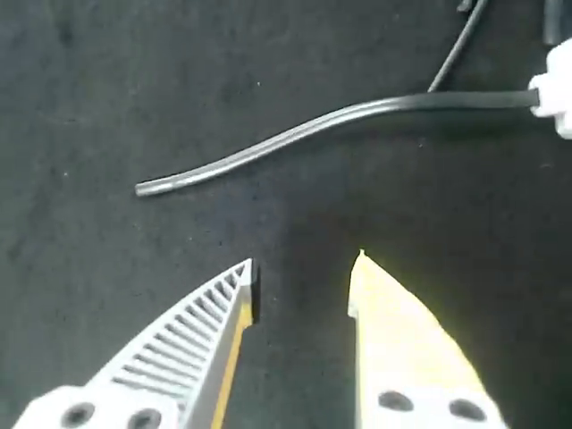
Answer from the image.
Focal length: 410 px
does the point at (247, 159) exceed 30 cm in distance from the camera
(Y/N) N
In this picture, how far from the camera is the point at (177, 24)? Somewhere near 13.9 cm.
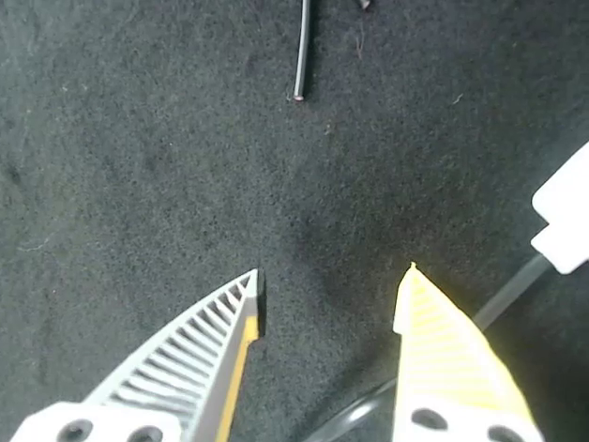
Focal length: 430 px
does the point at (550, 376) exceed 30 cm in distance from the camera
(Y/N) N
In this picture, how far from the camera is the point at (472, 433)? Somewhere near 6.9 cm.
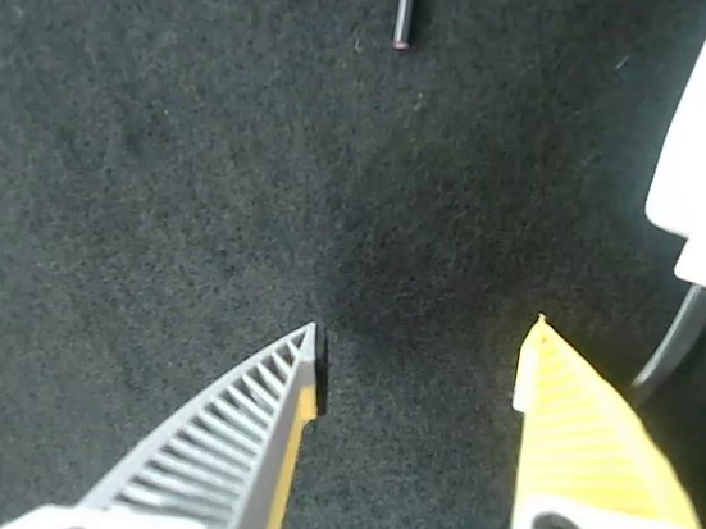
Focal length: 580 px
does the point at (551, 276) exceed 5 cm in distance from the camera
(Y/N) Y
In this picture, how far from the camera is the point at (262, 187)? Somewhere near 12.9 cm.
